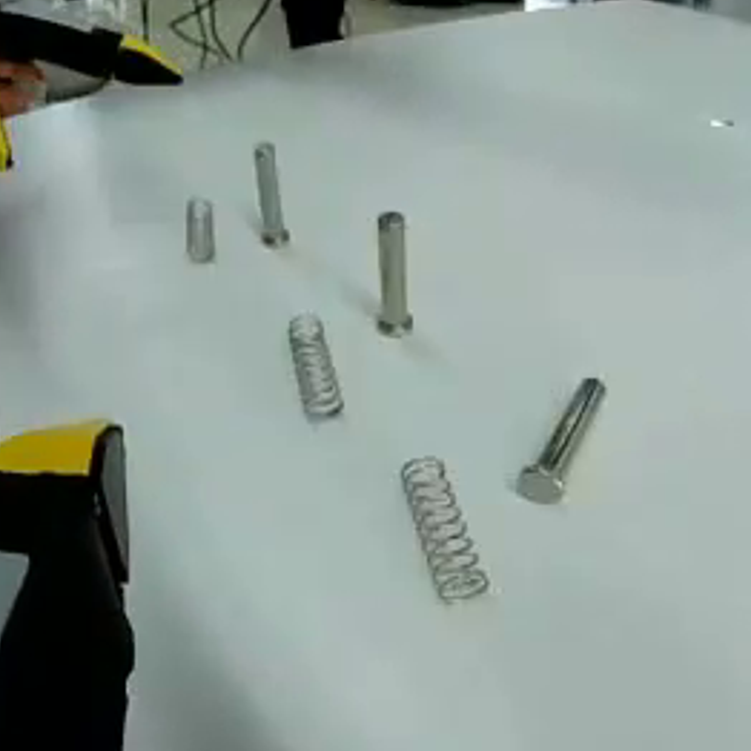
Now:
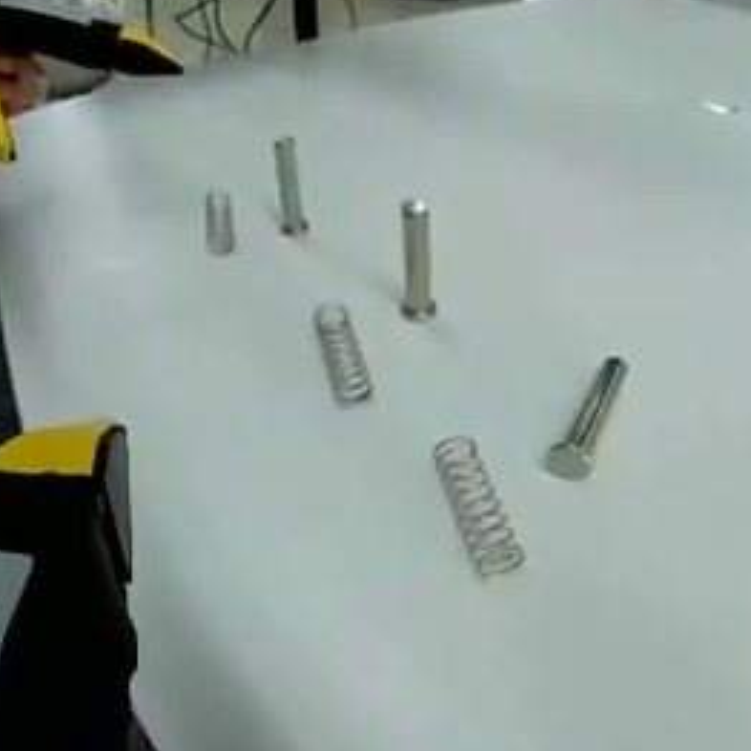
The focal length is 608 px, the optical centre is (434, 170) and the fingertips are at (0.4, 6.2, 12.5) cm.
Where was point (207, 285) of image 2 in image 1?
[188, 293]
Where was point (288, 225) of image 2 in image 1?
[268, 234]
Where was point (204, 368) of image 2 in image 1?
[179, 378]
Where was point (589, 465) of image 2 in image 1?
[561, 490]
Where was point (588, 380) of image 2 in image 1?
[564, 401]
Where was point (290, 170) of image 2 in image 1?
[271, 178]
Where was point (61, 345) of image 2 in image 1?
[55, 345]
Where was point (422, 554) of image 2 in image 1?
[390, 575]
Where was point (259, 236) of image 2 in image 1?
[239, 245]
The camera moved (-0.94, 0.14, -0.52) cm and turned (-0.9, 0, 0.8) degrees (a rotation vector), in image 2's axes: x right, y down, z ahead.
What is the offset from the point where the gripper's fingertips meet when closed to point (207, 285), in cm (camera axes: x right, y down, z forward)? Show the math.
Match in image 1: (188, 293)
Lens distortion: too large to triangulate
Estimated depth ≈ 30.2 cm
Right of the camera ≈ -12.0 cm
Down from the camera ≈ 6.1 cm
Offset = (right, down, depth) − fingertips = (-12.0, 6.1, 30.2) − (0.4, 6.2, 12.5) = (-12.4, -0.1, 17.7) cm
Between the fingers? no
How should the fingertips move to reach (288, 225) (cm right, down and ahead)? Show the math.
Match in image 1: (268, 234)
Lens distortion: small
With the camera's turn undone = (268, 234) rotated by (0.9, 0, -0.8) degrees = (269, 227)
Disparity in x = 269 − 288 = -19 px
Pixels from centre = 269 − 434 = -165 px
Depth = (focal length × move right − pixels from centre × move ahead) / disparity = (608 × (-0.94) − (-165) × (-0.52)) / (-19) = (-571.52 − 85.8) / (-19) = -657.32 / (-19) = 34.6 cm
Right of the camera ≈ -8.5 cm
Down from the camera ≈ 3.2 cm
Offset = (right, down, depth) − fingertips = (-8.5, 3.2, 34.6) − (0.4, 6.2, 12.5) = (-8.9, -3.0, 22.1) cm
Between the fingers? no
